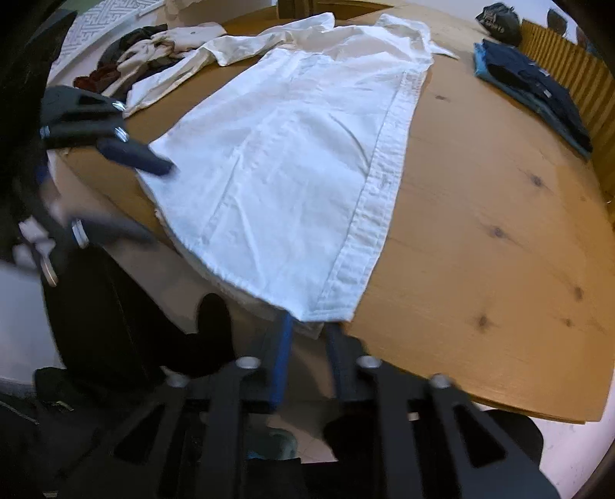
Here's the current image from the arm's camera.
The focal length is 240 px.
Estimate depth: the white shirt at pixel (292, 161). In cm, please.
~18.0 cm
Estimate depth: the point at (473, 301). In cm, please.
~13.4 cm
Estimate depth: the worktop at pixel (499, 230). In cm, please.
~15.0 cm
Estimate depth: the point at (466, 351). In cm, please.
~12.3 cm
